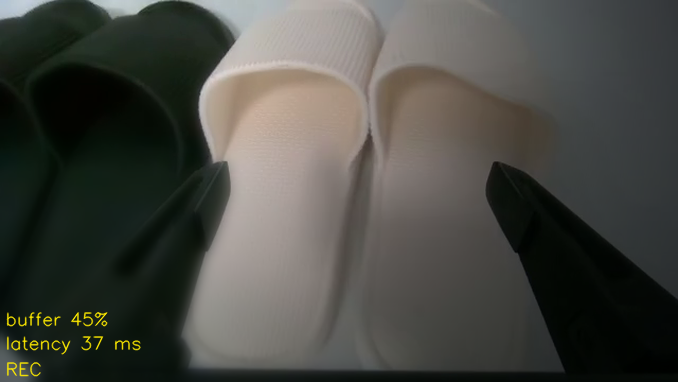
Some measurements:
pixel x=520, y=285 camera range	18.0 centimetres
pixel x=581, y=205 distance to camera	20.6 centimetres
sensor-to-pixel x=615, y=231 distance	20.2 centimetres
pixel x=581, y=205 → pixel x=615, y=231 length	2.3 centimetres
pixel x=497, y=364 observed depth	16.5 centimetres
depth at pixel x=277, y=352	17.6 centimetres
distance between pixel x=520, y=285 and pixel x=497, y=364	4.2 centimetres
